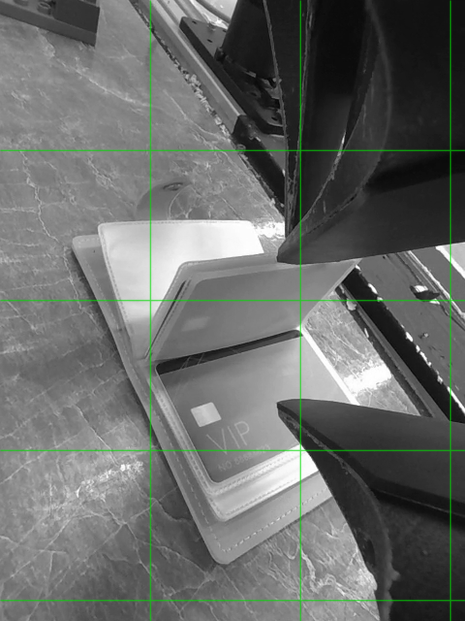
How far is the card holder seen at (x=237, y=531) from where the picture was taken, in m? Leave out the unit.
0.149
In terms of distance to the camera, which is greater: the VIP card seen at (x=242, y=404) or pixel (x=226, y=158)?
pixel (x=226, y=158)
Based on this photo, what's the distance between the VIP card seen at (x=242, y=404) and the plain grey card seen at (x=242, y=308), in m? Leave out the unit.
0.042
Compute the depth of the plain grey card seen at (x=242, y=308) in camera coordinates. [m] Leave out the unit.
0.174
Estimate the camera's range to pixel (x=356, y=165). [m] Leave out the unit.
0.080
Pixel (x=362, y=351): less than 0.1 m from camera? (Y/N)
N
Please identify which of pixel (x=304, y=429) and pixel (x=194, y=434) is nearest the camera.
pixel (x=304, y=429)
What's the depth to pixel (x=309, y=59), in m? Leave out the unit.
0.144
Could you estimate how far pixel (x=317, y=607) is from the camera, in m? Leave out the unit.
0.146
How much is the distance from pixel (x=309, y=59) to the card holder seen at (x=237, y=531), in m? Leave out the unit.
0.167
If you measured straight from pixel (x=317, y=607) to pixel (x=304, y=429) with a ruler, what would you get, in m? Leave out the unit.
0.084
